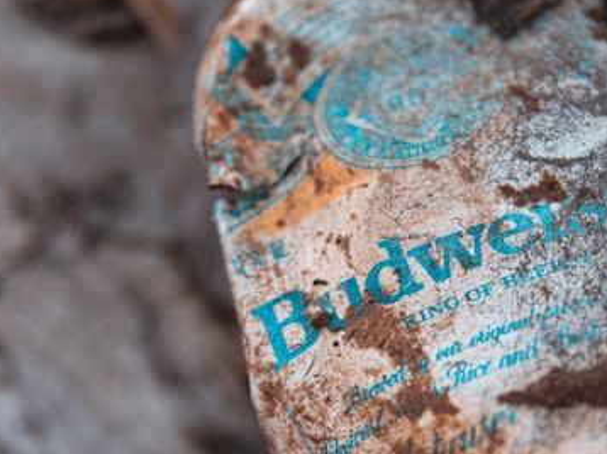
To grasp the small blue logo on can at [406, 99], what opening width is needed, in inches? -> 1.0 inches
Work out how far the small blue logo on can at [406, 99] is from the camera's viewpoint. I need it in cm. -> 26.5 centimetres
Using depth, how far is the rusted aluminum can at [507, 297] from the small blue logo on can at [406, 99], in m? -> 0.037 metres
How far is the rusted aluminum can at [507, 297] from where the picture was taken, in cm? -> 24.6 centimetres
